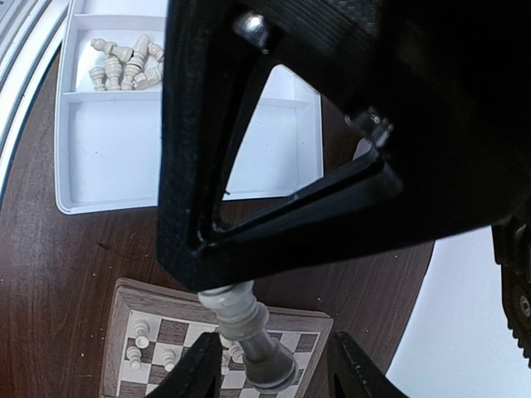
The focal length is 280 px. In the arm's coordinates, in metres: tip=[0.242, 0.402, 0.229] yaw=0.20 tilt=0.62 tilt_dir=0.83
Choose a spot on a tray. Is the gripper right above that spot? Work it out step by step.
Tray: at (108, 130)
Spot straight below the gripper: (274, 347)
Offset right in the picture ≈ -0.061 m
Offset up in the picture ≈ 0.114 m
Picture right, in the arm's axes = (cos(yaw), sin(yaw)) = (cos(0.20), sin(0.20)) = (0.980, 0.199)
Picture up, in the arm's axes = (-sin(yaw), cos(yaw)) = (-0.199, 0.980)
Move = offset right * picture right + offset up * picture up = -0.061 * (0.980, 0.199) + 0.114 * (-0.199, 0.980) = (-0.082, 0.100) m
New position = tip + move = (0.242, 0.402) + (-0.082, 0.100) = (0.160, 0.502) m
Distance to move = sqrt((-0.082)^2 + 0.100^2) = 0.129 m
Lined up (within 0.02 m)? 0.129 >= 0.02, so no
